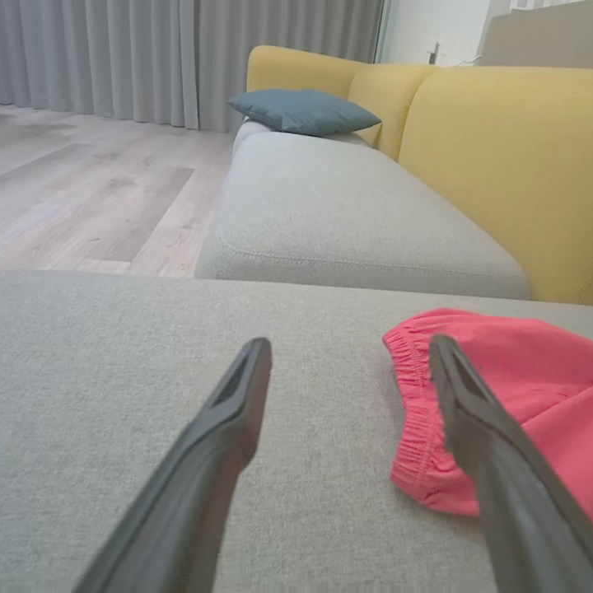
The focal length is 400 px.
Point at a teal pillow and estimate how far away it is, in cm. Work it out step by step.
Location: (309, 112)
Opposite edges: (237, 110), (372, 114)
Span in pixels = √((372 - 237)² + (114 - 110)²) = 135 px
Actual span ≈ 57.2 cm
Depth = focal length · actual span / span in pixels = 400 · 57.2 / 135 = 169.5 cm
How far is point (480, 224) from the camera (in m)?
0.951
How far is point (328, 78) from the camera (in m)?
2.560
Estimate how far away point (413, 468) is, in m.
0.210
